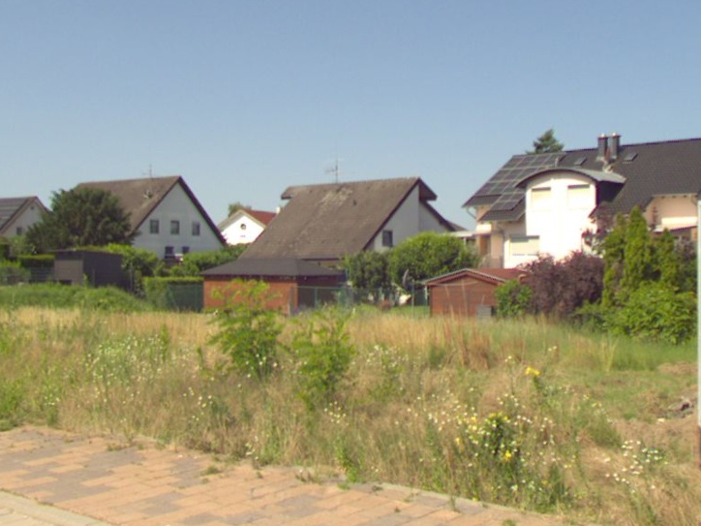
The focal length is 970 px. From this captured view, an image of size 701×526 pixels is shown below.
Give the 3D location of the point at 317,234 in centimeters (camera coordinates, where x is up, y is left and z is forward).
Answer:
(210, 260, 7249)

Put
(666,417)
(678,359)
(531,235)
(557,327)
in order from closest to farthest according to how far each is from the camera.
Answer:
(666,417) → (678,359) → (557,327) → (531,235)

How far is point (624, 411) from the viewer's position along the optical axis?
1722cm

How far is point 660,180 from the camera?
56.8 metres

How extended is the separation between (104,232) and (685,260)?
45396 mm

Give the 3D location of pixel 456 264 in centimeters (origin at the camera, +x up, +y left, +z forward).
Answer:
(-8, -464, 4313)

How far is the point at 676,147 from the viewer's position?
59823 mm

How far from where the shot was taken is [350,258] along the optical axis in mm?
67155

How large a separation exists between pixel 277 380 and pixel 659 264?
2828 centimetres

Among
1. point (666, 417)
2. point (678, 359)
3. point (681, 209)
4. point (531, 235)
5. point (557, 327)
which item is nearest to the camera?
point (666, 417)

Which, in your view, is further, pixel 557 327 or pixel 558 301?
pixel 558 301

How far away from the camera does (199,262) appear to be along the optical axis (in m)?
76.3

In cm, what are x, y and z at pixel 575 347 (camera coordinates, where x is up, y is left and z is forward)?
(-244, -669, 2948)

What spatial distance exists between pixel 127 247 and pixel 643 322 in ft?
164

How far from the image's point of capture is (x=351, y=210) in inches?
2870

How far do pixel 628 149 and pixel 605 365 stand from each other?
40108mm

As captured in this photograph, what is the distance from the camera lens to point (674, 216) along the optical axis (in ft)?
181

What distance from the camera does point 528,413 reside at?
1584 centimetres

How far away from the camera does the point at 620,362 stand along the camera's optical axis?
24.8 m

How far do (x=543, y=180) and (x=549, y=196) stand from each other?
97 centimetres

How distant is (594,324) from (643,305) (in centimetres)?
308

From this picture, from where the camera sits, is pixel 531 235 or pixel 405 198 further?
pixel 405 198

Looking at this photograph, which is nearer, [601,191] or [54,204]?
[601,191]
